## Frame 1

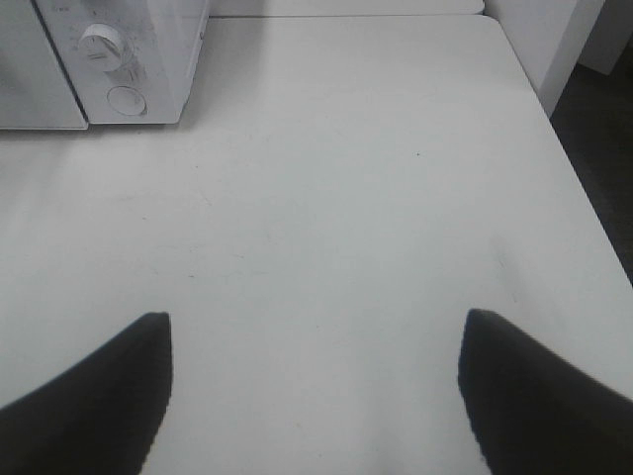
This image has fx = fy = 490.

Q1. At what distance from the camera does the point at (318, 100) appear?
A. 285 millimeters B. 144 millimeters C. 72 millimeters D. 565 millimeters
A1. D

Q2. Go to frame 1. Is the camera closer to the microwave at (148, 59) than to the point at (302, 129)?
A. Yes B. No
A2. A

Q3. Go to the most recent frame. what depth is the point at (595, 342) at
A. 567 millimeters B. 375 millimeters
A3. B

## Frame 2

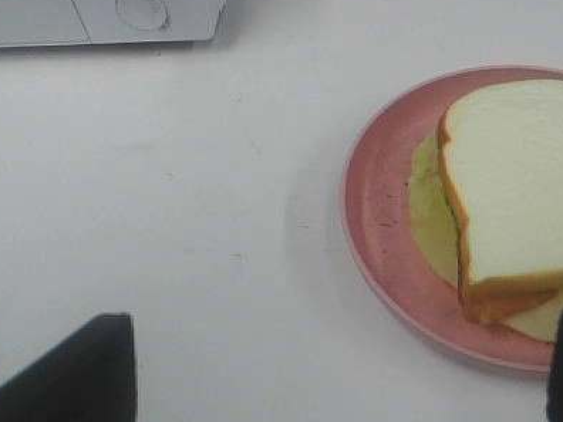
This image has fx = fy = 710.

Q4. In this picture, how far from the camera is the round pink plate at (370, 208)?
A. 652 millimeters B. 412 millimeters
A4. B

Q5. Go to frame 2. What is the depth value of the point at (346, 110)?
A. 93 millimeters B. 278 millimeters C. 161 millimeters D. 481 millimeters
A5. D

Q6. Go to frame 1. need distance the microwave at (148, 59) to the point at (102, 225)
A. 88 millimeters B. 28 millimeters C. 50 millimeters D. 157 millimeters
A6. D

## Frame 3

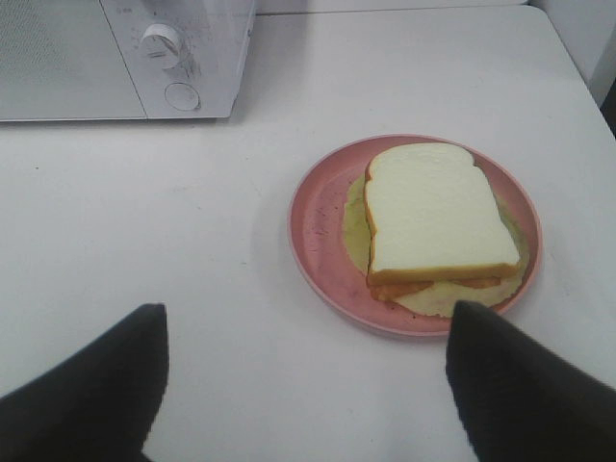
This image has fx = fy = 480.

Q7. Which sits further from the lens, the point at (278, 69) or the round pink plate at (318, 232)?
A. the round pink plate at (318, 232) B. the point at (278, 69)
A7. B

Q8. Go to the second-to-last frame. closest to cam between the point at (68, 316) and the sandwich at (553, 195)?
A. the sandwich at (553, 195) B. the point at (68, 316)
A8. A

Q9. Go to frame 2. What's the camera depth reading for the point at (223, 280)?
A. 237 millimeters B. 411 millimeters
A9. B

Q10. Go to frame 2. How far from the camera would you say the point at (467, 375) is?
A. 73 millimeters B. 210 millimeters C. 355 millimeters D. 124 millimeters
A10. C

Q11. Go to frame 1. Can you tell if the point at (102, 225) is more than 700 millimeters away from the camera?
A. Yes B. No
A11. B

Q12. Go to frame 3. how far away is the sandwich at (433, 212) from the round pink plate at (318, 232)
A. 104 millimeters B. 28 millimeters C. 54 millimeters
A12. A

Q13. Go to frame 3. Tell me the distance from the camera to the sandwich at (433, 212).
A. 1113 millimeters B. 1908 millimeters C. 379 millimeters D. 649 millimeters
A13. C

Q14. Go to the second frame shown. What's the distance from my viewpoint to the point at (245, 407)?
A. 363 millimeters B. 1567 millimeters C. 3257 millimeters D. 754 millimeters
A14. A

